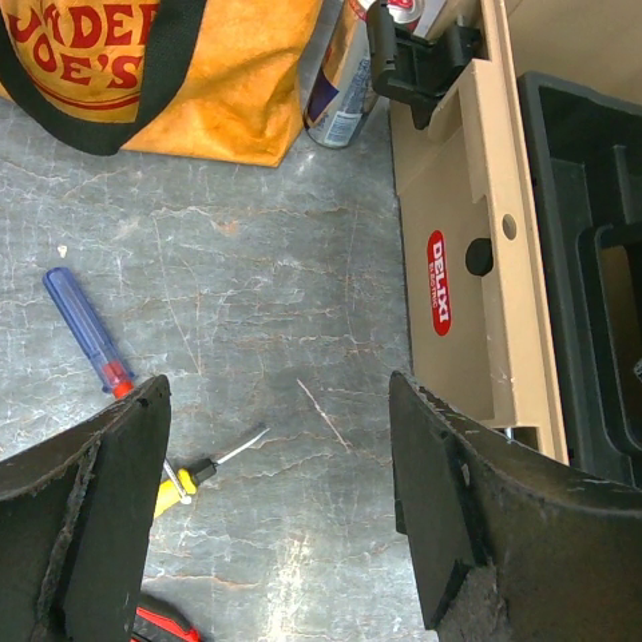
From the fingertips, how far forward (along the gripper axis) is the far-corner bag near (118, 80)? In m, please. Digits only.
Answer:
0.25
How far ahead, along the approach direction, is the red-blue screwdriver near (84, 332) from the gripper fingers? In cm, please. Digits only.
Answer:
15
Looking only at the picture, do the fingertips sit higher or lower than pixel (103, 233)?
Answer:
lower
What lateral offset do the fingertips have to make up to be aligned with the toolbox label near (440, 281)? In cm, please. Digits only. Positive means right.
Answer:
11
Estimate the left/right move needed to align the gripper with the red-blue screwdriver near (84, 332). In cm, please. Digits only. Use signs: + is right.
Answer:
-14
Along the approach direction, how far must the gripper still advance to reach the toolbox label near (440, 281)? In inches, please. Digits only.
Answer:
7
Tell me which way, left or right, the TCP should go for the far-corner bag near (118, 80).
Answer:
left
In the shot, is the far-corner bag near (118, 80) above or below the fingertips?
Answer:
above
